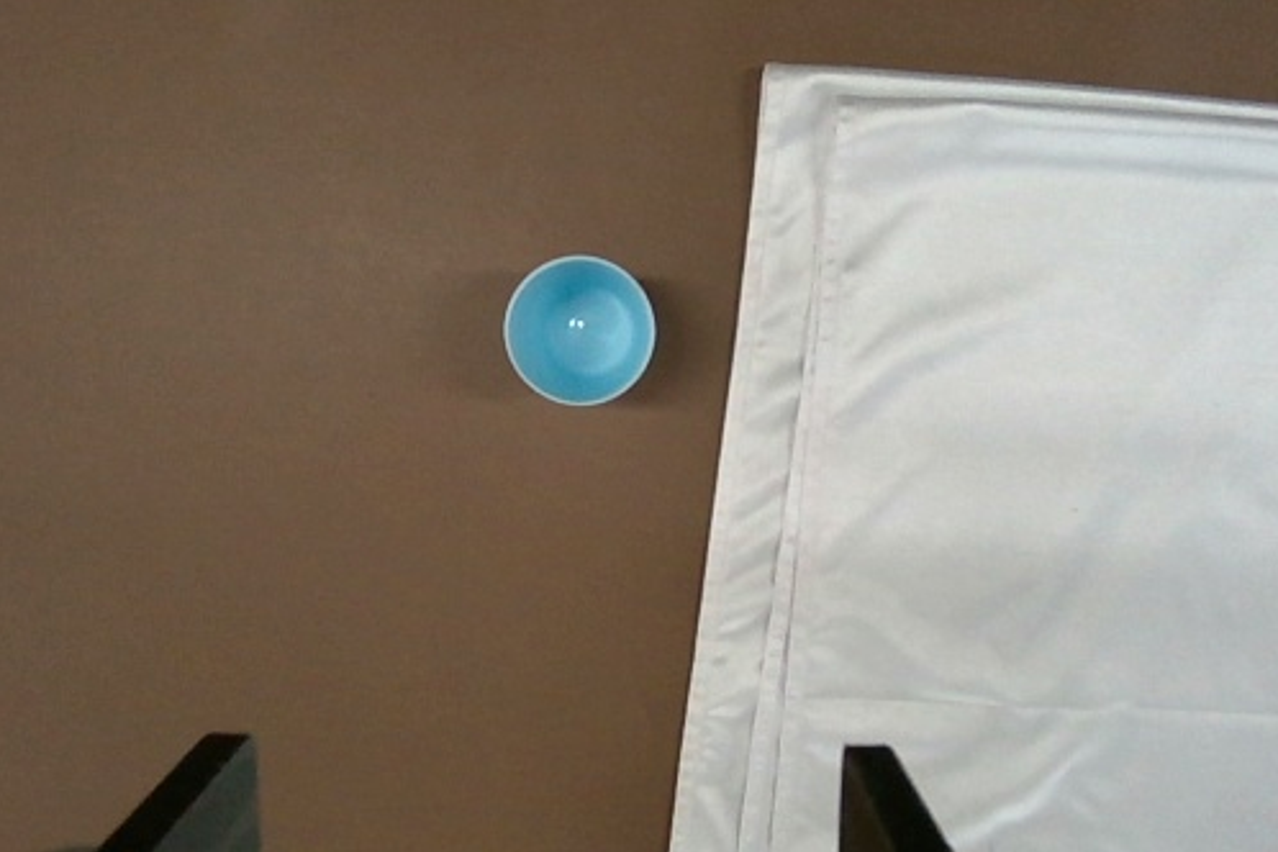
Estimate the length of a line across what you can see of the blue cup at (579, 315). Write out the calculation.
Real size: about 8.4 cm
Endpoints: (579, 257), (579, 406)
Size in the image = 406 - 257 = 149 px
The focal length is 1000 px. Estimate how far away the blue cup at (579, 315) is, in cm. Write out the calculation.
Depth = focal length * real size / size in the image = 1000 * 8.4 / 149 = 56.4 cm
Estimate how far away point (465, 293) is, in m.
0.59
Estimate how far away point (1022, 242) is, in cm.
57.7
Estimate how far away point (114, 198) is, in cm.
59.8
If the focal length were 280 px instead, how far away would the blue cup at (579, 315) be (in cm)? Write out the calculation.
Depth = focal length * real size / size in the image = 280 * 8.4 / 149 = 15.8 cm
